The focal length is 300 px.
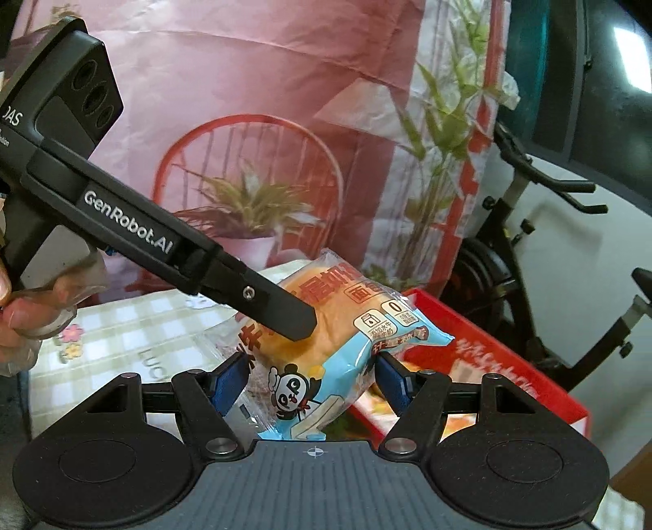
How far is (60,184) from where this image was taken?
0.209ft

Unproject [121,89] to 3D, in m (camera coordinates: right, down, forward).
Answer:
(-0.322, -0.331, 0.358)

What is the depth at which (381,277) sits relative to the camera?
883 mm

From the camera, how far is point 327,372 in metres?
0.126

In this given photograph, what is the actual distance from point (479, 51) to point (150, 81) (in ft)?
2.826

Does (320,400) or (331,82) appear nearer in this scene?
(320,400)

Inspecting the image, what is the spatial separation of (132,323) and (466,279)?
3.478 ft

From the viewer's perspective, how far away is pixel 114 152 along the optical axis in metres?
0.411

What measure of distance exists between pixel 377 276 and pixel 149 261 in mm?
826

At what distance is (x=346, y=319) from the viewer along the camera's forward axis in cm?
13.7

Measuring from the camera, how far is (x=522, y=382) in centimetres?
29.4

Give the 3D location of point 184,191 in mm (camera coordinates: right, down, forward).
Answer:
(-238, -174, 513)

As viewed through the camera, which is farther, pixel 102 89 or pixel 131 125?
pixel 131 125

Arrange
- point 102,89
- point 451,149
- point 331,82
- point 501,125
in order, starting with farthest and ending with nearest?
point 501,125 → point 451,149 → point 331,82 → point 102,89

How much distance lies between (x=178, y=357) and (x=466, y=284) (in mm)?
1007

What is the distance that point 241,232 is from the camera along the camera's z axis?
2.013 feet

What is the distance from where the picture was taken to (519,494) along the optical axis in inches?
1.39

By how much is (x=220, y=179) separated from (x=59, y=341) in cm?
40.3

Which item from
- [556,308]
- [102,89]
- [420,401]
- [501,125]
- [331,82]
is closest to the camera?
[420,401]

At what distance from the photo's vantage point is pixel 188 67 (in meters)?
0.390

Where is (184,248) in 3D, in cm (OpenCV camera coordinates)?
(-4.0, -1.2, 8.9)

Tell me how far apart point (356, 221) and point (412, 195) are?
0.185m

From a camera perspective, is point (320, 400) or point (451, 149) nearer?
point (320, 400)
